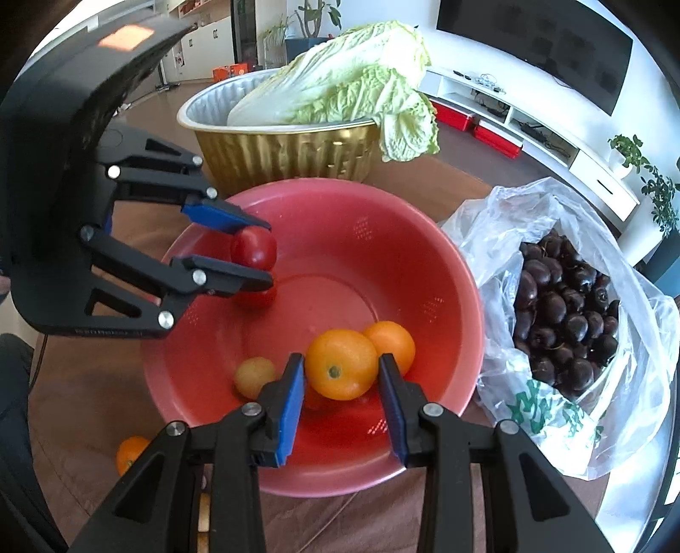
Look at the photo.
Prompt: From where this photo was taken, how far away is pixel (423,176)?
A) 8.4 cm
B) 29.3 cm
C) 12.7 cm
D) 19.3 cm
Response: B

Prompt: Which of pixel (431,78) or pixel (496,212) is the shorter distance from the camera?
A) pixel (496,212)
B) pixel (431,78)
Response: A

Prompt: what's the real distance pixel (423,176) to pixel (496,212)
A) 15.4 cm
B) 10.3 cm
Response: A

Prompt: depth from camera for pixel (267,227)
A) 15.9 cm
B) 31.1 cm
Response: A

Prompt: Which is at a greater distance from the camera, pixel (131,399) or pixel (393,424)?
A) pixel (393,424)
B) pixel (131,399)
Response: B

Prompt: Measure pixel (219,226) to pixel (267,227), straight line.
A) 3.1 cm
B) 5.0 cm
Response: A

Prompt: Estimate depth: pixel (219,226).
A) 31.4 cm
B) 14.5 cm
Response: B

Prompt: If I drew a straight line from pixel (131,399) to pixel (431,78), how long would it be?
A) 429.0 cm
B) 139.9 cm
C) 295.3 cm
D) 203.2 cm
Response: D

